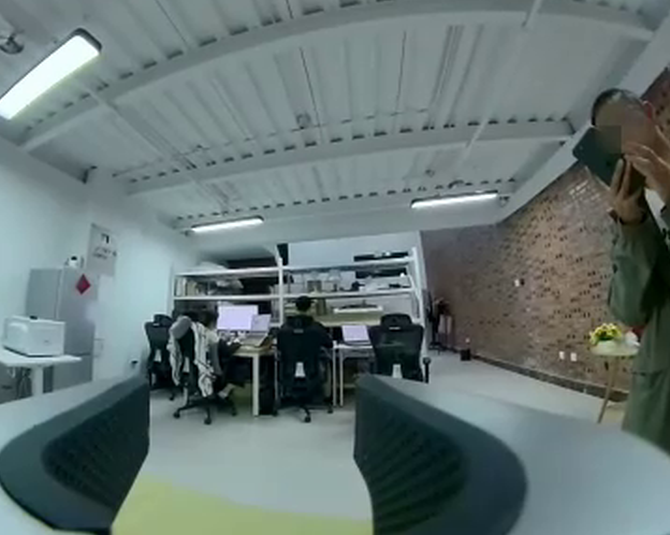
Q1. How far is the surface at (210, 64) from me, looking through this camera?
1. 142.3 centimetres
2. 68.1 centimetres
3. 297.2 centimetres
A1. 1

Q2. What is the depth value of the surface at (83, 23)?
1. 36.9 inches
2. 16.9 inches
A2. 1

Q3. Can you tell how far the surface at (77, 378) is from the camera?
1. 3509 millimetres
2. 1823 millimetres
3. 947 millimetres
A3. 2

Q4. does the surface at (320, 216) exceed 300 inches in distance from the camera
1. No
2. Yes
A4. 1

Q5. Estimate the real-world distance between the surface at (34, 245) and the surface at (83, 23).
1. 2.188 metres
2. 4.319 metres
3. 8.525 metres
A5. 1

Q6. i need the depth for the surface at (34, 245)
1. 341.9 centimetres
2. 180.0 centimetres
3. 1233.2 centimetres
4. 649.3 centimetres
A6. 2

